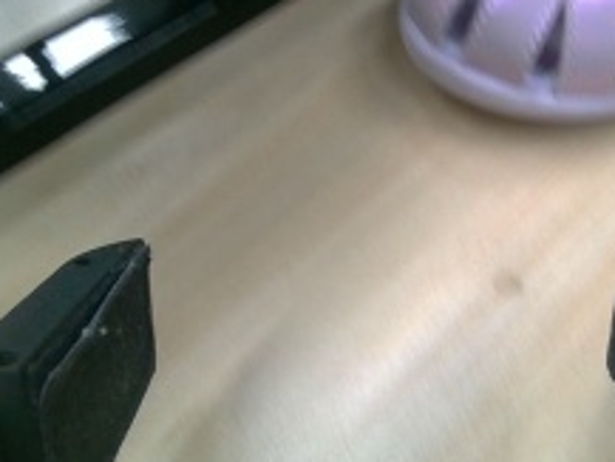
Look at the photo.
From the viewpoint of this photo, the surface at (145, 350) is 0.10 m away.
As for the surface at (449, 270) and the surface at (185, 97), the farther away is the surface at (185, 97).
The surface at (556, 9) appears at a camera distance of 0.14 m.
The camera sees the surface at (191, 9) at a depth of 0.18 m.
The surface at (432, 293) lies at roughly 0.13 m from the camera.
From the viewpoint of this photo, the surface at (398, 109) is 0.17 m away.
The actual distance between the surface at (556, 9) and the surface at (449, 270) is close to 0.06 m.
